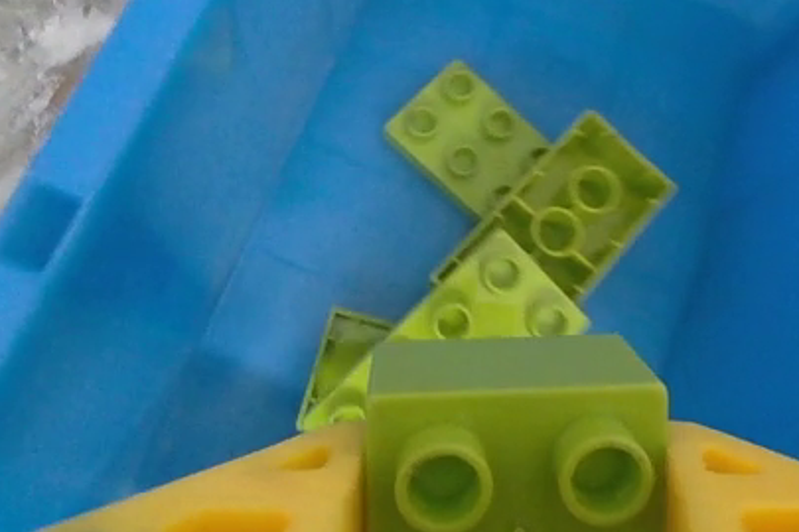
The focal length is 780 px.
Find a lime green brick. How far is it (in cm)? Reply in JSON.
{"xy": [517, 483], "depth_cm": 7.9}
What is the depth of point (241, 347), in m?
0.209
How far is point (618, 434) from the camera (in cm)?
7.7
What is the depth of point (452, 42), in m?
0.246
